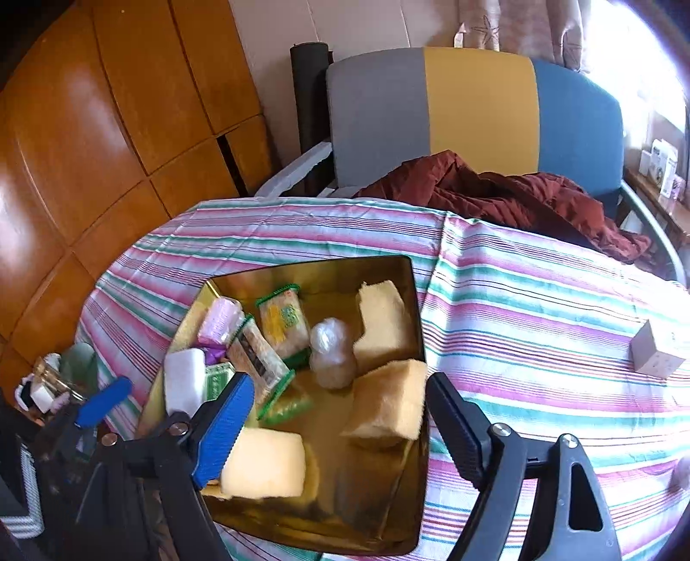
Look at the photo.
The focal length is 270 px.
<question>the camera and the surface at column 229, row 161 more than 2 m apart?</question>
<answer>no</answer>
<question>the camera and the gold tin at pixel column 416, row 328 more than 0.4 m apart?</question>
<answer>no</answer>
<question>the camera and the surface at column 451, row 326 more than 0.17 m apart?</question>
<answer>yes</answer>
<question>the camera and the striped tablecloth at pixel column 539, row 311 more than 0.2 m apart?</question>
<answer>yes</answer>
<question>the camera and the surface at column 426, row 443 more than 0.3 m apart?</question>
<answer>no</answer>
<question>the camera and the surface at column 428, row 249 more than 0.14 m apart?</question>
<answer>yes</answer>
